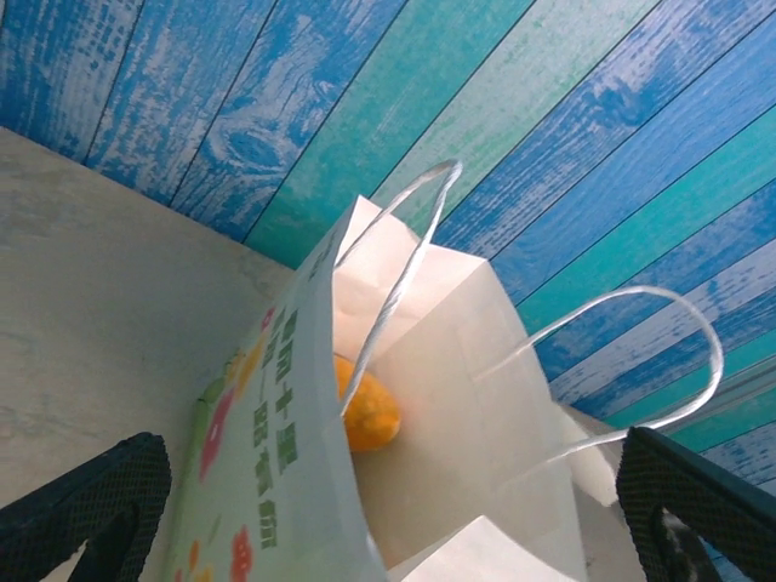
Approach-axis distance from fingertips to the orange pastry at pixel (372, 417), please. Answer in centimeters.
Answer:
19.3
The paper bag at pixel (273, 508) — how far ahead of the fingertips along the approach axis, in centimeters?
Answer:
7.2
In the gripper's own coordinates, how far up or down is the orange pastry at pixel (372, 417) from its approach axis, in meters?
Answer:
0.163 down
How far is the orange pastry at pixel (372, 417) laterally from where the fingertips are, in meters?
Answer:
0.014 to the left
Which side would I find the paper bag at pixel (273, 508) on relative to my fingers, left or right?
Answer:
left
